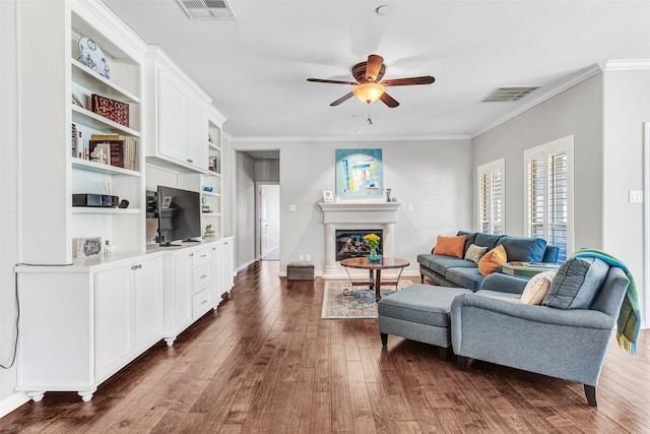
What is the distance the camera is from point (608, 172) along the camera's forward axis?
3252 mm

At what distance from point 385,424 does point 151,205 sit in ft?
9.40

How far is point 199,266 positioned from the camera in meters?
3.62

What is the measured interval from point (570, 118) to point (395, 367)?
3304mm

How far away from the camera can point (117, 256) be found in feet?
8.29

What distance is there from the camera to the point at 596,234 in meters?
3.32

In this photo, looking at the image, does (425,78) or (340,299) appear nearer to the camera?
(425,78)

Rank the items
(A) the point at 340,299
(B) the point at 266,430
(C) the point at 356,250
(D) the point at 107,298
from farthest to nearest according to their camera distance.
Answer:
(C) the point at 356,250 > (A) the point at 340,299 > (D) the point at 107,298 > (B) the point at 266,430

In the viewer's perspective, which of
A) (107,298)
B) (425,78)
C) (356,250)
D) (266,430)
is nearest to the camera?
(266,430)

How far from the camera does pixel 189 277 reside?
3367mm

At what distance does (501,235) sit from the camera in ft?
15.9

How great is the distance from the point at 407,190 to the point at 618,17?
4025 millimetres

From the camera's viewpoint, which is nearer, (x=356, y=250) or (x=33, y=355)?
(x=33, y=355)

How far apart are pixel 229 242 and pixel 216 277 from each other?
66cm

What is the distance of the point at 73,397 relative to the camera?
7.04ft

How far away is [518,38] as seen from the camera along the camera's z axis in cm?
282

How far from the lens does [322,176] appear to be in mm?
6363

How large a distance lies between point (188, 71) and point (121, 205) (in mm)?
1572

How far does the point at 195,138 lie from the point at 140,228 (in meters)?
1.38

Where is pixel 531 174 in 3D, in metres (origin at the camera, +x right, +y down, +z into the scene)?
(2.74, -0.57, 4.48)

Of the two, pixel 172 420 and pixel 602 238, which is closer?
pixel 172 420

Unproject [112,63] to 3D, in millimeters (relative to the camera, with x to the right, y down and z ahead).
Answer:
(-1862, -1342, 2959)

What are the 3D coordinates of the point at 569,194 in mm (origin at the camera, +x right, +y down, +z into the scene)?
(2665, -244, 3689)
